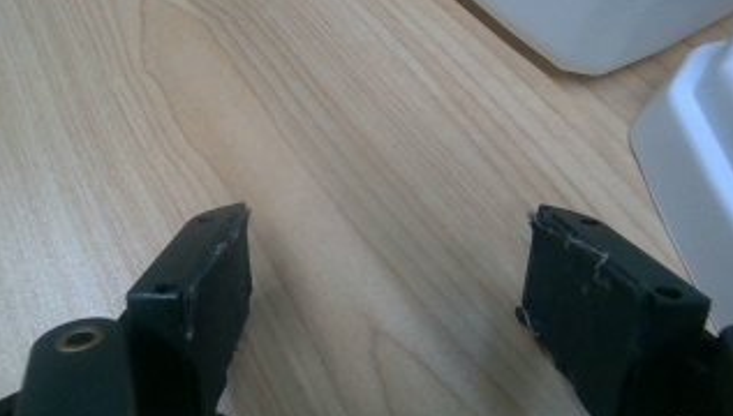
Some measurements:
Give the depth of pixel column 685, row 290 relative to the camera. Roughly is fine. 0.07 metres.
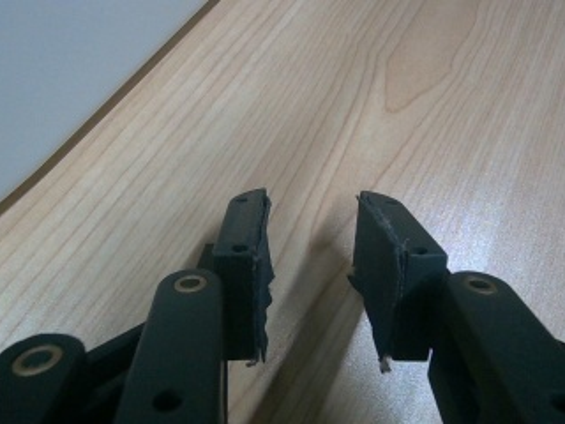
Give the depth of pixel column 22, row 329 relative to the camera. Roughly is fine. 0.10 metres.
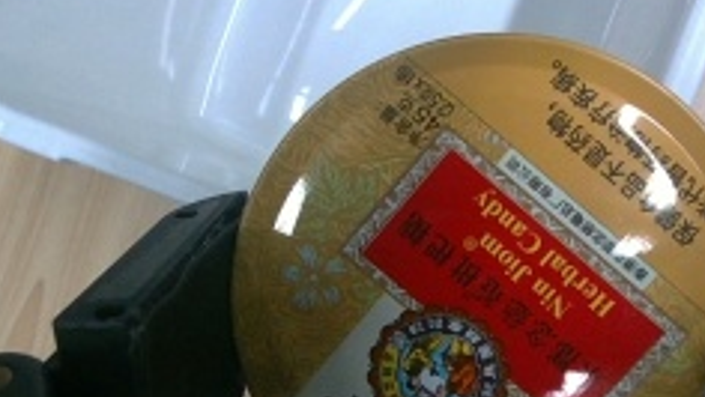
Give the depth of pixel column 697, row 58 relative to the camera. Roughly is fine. 0.12 metres.
